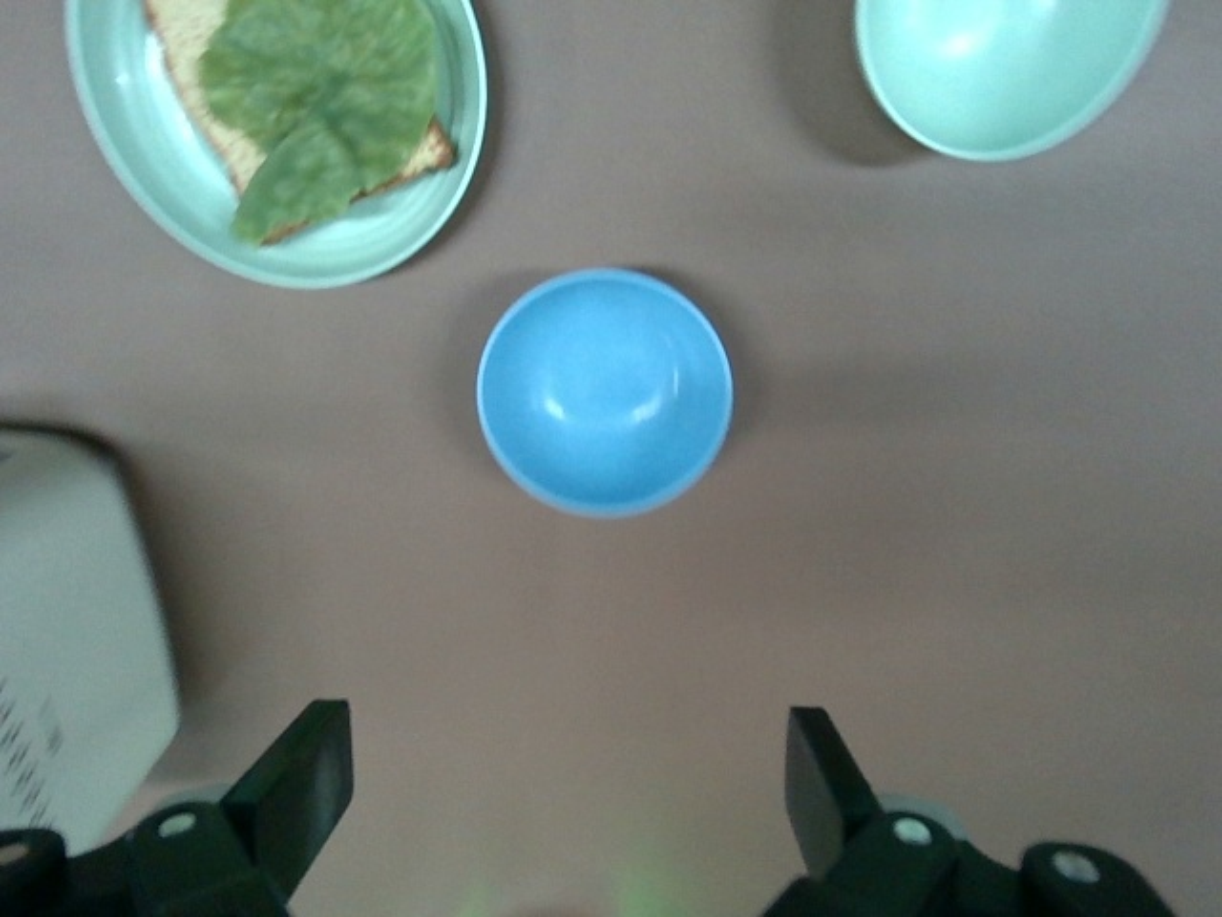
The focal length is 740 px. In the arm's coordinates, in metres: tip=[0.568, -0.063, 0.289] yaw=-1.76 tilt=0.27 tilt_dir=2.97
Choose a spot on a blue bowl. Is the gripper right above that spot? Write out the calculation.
Blue bowl: at (604, 390)
Spot straight below the gripper: (594, 398)
Error right in the picture ~ 0.006 m
Error up in the picture ~ 0.004 m
Picture right, in the arm's axes = (cos(yaw), sin(yaw)) = (cos(-1.76), sin(-1.76)) = (-0.188, -0.982)
Picture up, in the arm's axes = (-sin(yaw), cos(yaw)) = (0.982, -0.188)
Move = error right * picture right + error up * picture up = 0.006 * (-0.188, -0.982) + 0.004 * (0.982, -0.188) = (0.003, -0.007) m
New position = tip + move = (0.568, -0.063) + (0.003, -0.007) = (0.571, -0.070) m
Distance to move = sqrt(0.003**2 + (-0.007)**2) = 0.008 m
Lined up (within 0.02 m)? 0.008 < 0.02, so yes
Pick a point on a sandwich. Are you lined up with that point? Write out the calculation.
Sandwich: at (312, 94)
Spot straight below the gripper: (594, 398)
Error right in the picture ~ -0.131 m
Error up in the picture ~ 0.163 m
Picture right, in the arm's axes = (cos(yaw), sin(yaw)) = (cos(-1.76), sin(-1.76)) = (-0.188, -0.982)
Picture up, in the arm's axes = (-sin(yaw), cos(yaw)) = (0.982, -0.188)
Move = error right * picture right + error up * picture up = -0.131 * (-0.188, -0.982) + 0.163 * (0.982, -0.188) = (0.185, 0.098) m
New position = tip + move = (0.568, -0.063) + (0.185, 0.098) = (0.753, 0.035) m
Distance to move = sqrt(0.185**2 + 0.098**2) = 0.209 m
Lined up (within 0.02 m)? 0.209 >= 0.02, so no
